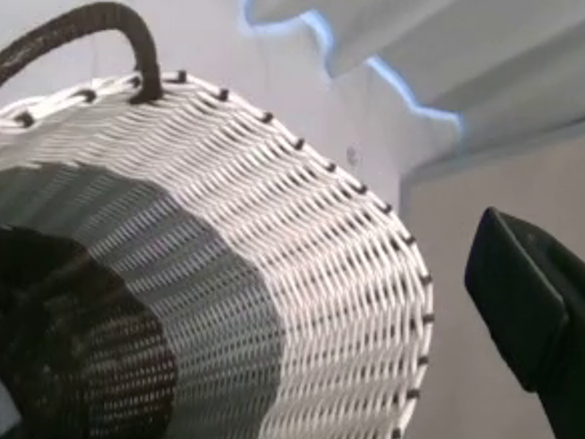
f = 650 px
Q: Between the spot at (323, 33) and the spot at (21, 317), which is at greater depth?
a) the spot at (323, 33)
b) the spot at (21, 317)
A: a) the spot at (323, 33)
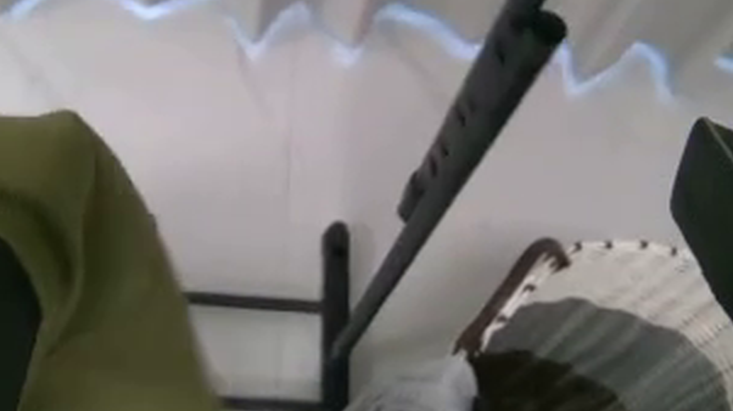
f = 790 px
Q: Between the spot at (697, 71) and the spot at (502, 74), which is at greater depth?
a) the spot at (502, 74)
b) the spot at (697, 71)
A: b) the spot at (697, 71)
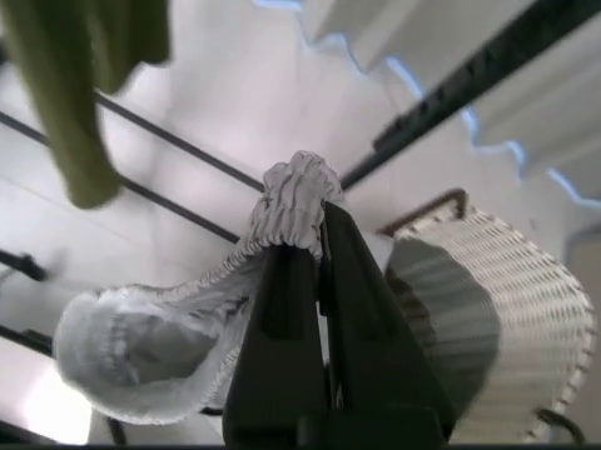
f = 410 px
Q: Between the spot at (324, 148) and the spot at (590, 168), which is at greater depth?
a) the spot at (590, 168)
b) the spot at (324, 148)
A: a) the spot at (590, 168)
